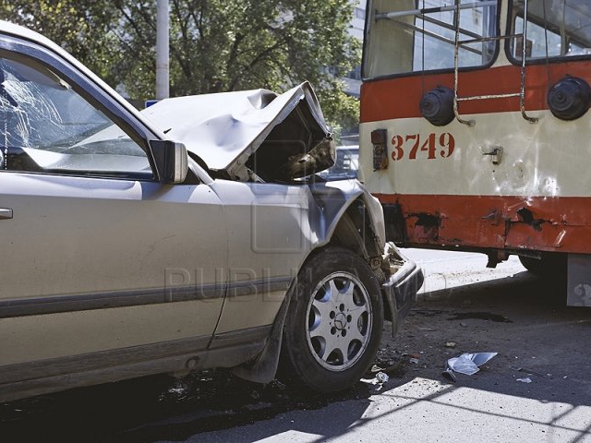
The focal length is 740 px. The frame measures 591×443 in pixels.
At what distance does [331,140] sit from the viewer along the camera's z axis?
4.48m

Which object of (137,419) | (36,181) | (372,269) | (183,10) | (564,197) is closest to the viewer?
(36,181)

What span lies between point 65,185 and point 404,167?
432 cm

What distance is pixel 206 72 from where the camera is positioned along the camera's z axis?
1856cm

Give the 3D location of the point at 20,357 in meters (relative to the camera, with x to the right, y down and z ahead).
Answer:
(-1.03, 0.51, 2.79)

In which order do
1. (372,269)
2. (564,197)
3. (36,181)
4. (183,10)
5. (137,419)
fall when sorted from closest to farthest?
(36,181) → (137,419) → (372,269) → (564,197) → (183,10)

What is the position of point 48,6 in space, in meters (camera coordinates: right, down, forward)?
(-5.07, -4.41, 15.26)

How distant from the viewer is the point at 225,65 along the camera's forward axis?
19.5m

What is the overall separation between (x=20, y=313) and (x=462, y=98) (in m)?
4.52

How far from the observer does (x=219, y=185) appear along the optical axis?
3.52 m

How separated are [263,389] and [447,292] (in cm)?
412

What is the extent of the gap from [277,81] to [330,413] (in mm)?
17808

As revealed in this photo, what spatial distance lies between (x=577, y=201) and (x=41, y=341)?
4.38 metres

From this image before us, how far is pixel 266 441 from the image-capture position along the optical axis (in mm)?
3362

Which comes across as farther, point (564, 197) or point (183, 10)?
point (183, 10)

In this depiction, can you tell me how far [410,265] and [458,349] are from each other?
2.39ft

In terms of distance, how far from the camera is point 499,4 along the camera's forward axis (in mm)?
6244

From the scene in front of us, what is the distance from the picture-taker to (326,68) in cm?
2088

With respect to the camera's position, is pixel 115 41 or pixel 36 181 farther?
pixel 115 41

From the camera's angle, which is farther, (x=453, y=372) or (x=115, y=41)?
(x=115, y=41)

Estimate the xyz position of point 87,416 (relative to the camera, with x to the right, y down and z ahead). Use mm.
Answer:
(-1026, 962, 3659)

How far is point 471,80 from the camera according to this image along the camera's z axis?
20.7 feet

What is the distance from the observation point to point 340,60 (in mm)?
20606
